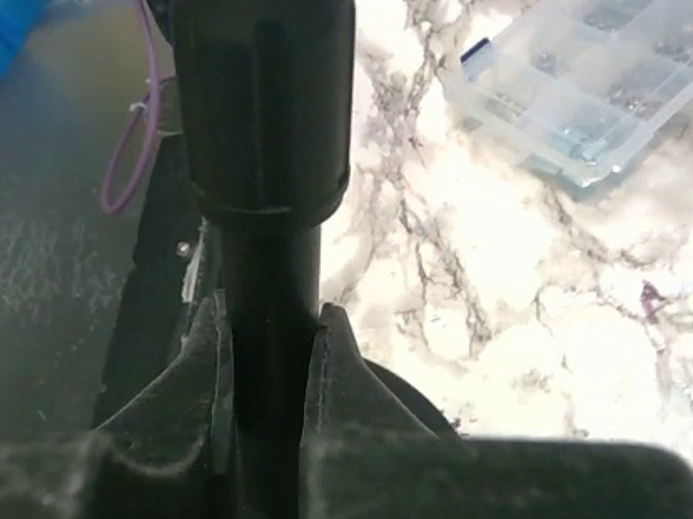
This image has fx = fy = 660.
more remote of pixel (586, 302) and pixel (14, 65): pixel (14, 65)
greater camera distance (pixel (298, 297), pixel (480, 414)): pixel (480, 414)
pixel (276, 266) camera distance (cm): 10
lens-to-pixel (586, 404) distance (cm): 36
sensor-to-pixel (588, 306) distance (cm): 39
